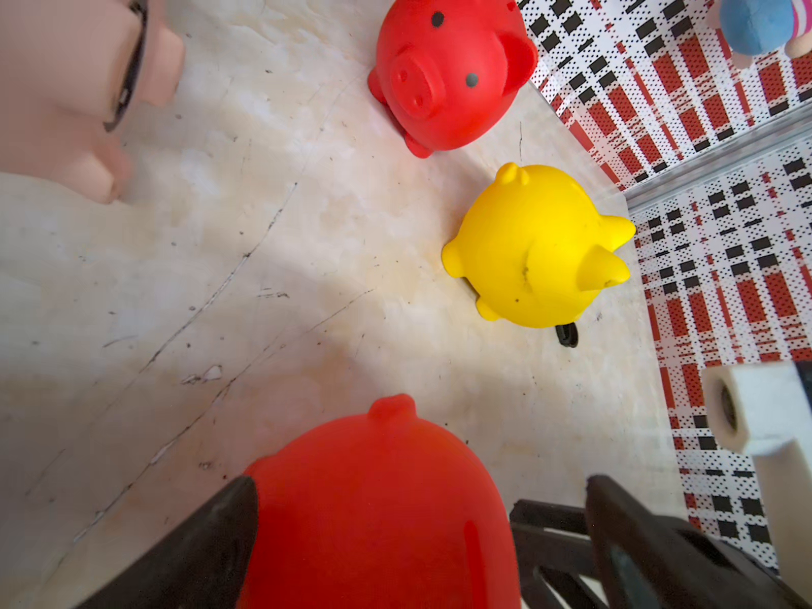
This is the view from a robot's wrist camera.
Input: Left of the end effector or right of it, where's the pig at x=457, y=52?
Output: right
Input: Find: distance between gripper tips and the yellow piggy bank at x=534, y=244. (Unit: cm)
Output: about 17.1cm
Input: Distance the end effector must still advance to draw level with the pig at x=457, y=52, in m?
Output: about 0.188m
